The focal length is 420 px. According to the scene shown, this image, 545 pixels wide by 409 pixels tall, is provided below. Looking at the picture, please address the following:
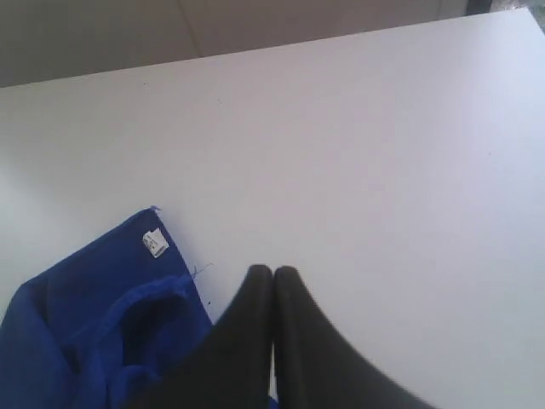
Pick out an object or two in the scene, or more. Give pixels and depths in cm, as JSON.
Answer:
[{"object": "towel", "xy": [93, 307], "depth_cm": 39.1}]

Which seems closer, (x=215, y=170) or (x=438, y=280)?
(x=438, y=280)

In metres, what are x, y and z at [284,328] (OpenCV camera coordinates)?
(0.003, 0.028, 0.085)

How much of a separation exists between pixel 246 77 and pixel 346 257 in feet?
0.966

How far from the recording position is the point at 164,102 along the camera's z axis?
560 mm

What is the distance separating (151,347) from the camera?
35.4 centimetres

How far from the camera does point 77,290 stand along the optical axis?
39.9 centimetres

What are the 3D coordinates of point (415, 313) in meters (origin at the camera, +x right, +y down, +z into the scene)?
(0.120, 0.104, 0.350)

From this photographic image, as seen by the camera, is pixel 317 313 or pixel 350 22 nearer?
pixel 317 313

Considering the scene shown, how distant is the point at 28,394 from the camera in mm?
345

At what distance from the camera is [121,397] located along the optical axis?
12.26 inches

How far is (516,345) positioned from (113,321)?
0.307m

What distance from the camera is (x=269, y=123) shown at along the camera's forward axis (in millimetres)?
506

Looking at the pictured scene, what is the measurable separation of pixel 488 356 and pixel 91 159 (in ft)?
1.523

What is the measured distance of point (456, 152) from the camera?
43.9 centimetres

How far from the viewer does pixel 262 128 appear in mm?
504

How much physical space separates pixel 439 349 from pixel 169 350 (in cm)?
21.8

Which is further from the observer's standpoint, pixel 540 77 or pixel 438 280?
pixel 540 77
